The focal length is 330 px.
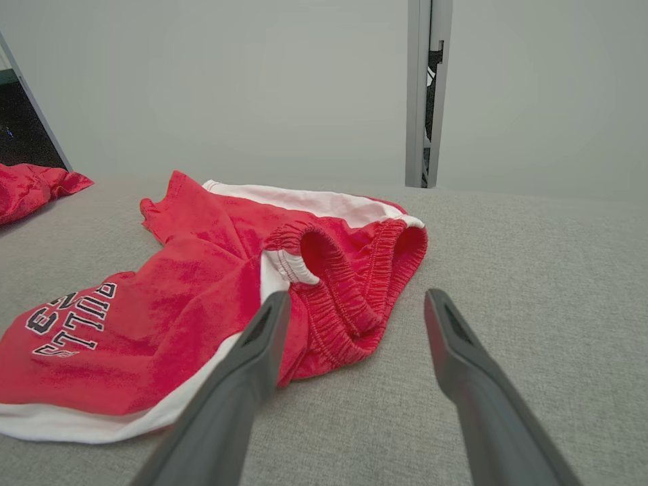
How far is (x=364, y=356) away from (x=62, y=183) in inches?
20.48

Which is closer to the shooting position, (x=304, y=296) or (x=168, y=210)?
(x=304, y=296)

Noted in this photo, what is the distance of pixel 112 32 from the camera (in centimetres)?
72.3

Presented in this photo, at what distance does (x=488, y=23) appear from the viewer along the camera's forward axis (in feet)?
1.68

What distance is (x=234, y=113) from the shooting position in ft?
2.43

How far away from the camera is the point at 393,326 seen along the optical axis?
0.21m

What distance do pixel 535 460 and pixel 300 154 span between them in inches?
28.98

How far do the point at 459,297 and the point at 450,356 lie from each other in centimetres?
16.5

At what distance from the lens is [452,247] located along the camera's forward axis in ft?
0.94

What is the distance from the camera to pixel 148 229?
0.35 metres

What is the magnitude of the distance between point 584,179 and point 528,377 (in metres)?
0.59

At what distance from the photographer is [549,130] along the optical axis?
0.56 meters

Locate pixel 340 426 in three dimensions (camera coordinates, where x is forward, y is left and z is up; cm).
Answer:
(17.0, -0.8, -9.4)

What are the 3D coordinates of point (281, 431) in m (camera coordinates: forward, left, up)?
(0.174, 0.022, -0.097)

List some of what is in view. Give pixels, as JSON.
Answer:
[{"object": "red shorts", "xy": [191, 291]}]

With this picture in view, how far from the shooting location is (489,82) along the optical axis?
0.56 metres

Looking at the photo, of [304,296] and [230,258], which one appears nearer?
[304,296]

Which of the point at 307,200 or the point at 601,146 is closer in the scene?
the point at 307,200
